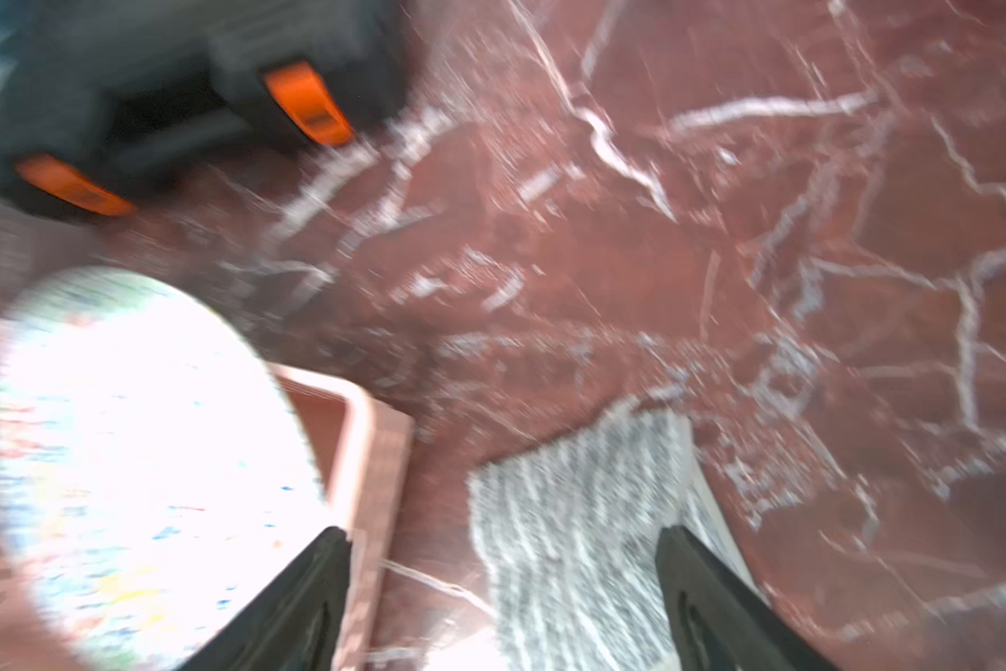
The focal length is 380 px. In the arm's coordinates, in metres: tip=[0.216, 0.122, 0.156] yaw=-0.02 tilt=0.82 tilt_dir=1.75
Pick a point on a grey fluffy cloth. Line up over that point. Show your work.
Grey fluffy cloth: at (573, 509)
Where the gripper would land: (548, 506)
Offset right in the image ≈ 0.013 m
Offset up in the image ≈ 0.000 m
Image right, in the arm's axes = (cos(yaw), sin(yaw)) = (cos(-0.02), sin(-0.02)) = (1.000, -0.020)
Image up, in the arm's axes = (-sin(yaw), cos(yaw)) = (0.020, 1.000)
Move = offset right × image right + offset up × image up = 0.013 × (1.000, -0.020) + 0.000 × (0.020, 1.000) = (0.013, 0.000) m
Goal = tip + move = (0.216, 0.122) + (0.013, 0.000) = (0.229, 0.122) m
Distance to move = √(0.013² + 0.000²) = 0.013 m
Already lined up (within 0.02 m)? 0.013 < 0.02, so yes
